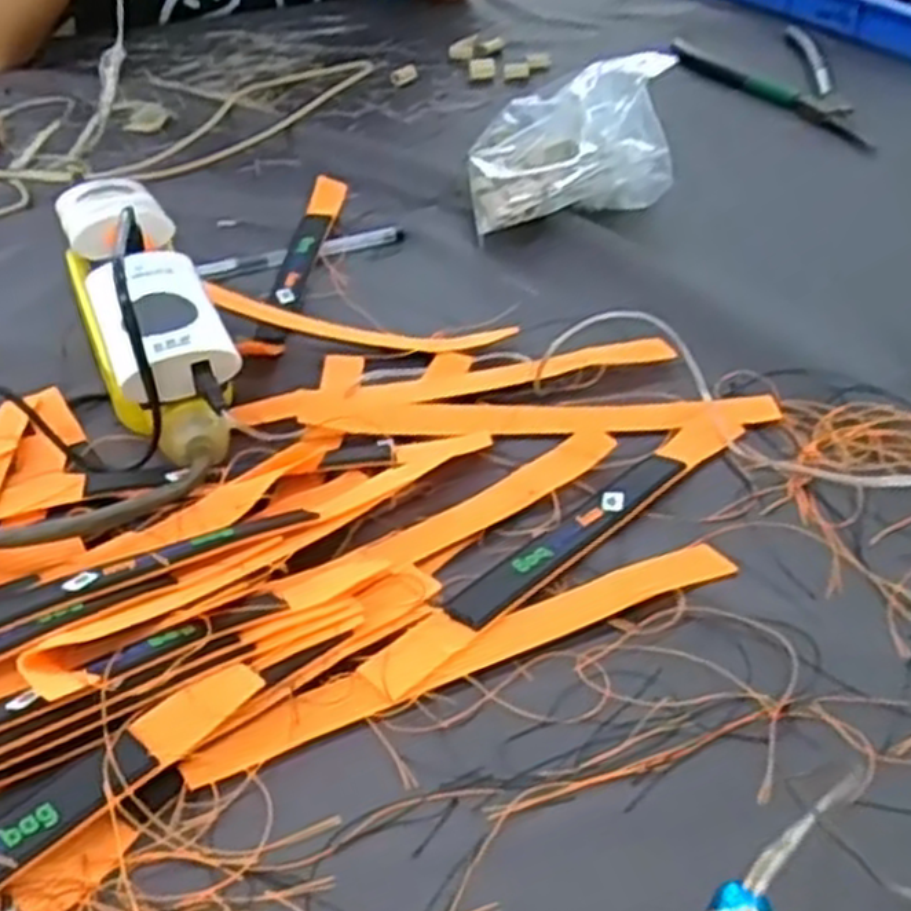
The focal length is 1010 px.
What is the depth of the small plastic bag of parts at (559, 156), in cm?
63.7
